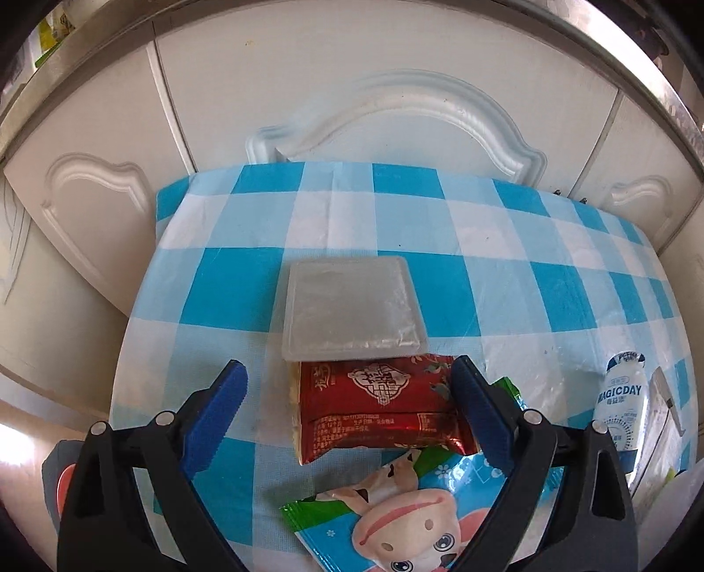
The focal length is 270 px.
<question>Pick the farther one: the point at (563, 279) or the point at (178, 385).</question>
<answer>The point at (563, 279), by depth.</answer>
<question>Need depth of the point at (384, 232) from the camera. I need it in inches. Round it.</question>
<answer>7 in or so.</answer>
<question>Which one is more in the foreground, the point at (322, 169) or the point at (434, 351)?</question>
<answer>The point at (434, 351) sits closer.</answer>
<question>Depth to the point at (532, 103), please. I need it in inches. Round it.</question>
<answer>Approximately 6 in.</answer>
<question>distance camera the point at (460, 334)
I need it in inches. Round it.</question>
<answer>Depth: 5 in.</answer>
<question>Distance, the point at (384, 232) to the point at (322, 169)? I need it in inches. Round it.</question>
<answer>3 in</answer>
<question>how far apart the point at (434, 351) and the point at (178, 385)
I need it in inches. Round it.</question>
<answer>That's roughly 5 in.</answer>
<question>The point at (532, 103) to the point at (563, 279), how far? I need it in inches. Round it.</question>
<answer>I'd say 6 in.</answer>
